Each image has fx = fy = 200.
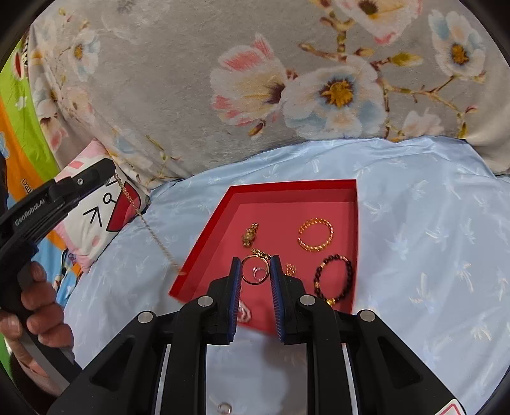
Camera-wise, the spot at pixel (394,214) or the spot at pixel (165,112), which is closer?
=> The spot at pixel (394,214), it seems.
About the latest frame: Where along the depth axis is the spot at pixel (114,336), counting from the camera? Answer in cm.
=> I'd say 26.5 cm.
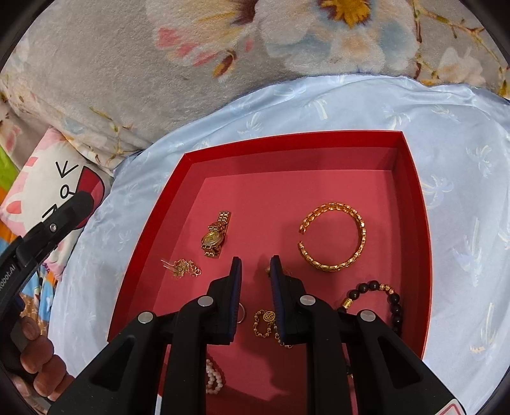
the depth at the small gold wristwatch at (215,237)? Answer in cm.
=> Roughly 19.0 cm.
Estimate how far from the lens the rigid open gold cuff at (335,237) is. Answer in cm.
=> Estimated at 15.5 cm.
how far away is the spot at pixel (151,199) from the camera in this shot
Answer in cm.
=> Its depth is about 29.3 cm.
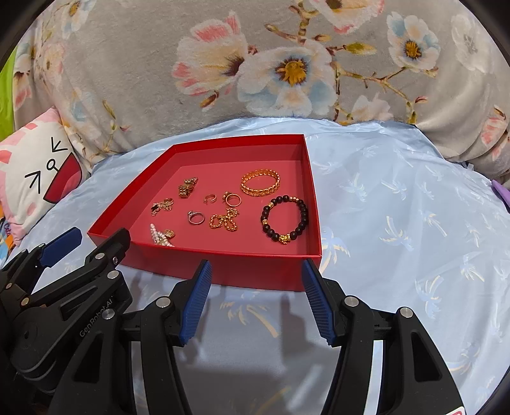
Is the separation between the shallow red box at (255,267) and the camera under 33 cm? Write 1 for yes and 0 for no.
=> 1
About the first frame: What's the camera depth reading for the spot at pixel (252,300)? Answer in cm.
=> I'd estimate 26.2 cm.
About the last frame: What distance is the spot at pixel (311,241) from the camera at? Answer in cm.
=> Around 17.8 cm.
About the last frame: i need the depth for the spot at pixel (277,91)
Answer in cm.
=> Roughly 37.9 cm.
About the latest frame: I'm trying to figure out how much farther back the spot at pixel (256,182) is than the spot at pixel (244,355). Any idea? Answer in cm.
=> The gap is 17.3 cm.
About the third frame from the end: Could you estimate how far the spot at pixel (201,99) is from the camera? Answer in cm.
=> It's roughly 36.9 cm from the lens.
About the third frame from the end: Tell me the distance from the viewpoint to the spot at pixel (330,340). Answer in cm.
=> I'd estimate 5.5 cm.
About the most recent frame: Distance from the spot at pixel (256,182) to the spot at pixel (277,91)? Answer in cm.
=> Just about 24.9 cm.
